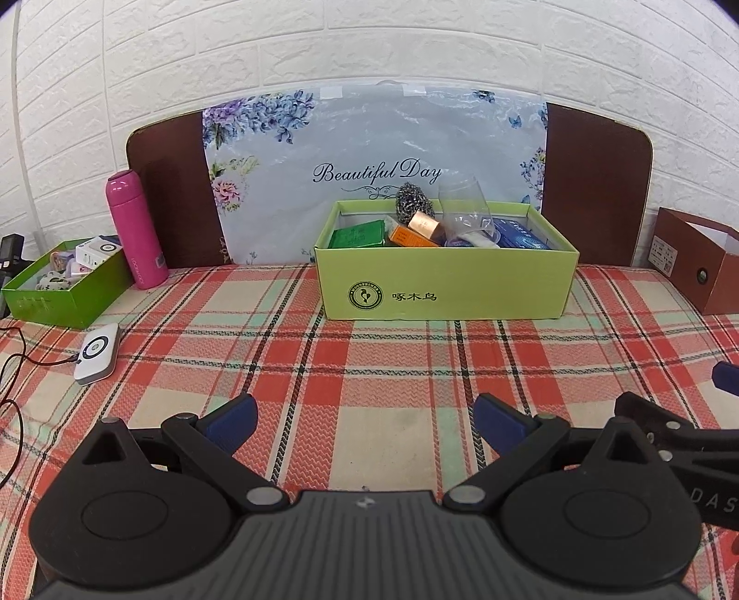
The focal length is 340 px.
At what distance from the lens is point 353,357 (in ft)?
1.086

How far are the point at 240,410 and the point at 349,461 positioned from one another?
14.9 cm

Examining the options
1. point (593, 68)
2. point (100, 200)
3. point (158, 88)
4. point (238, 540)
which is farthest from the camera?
point (100, 200)

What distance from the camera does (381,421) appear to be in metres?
0.270

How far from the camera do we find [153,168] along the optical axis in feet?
1.434

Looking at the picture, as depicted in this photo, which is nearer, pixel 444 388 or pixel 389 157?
pixel 444 388

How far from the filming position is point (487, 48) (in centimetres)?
33.7

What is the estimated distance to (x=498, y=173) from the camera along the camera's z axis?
0.416m

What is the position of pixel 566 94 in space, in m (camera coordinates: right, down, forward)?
(0.290, -0.314, 0.355)

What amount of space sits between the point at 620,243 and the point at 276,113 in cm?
56.5

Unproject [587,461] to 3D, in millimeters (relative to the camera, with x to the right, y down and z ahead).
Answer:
(53, 35, 63)

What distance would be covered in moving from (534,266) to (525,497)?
0.308m

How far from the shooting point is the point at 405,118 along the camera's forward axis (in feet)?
1.270

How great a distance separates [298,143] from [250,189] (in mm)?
98

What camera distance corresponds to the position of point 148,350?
0.344m

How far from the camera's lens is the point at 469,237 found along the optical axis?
38.4 centimetres

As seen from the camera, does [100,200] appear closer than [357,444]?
No
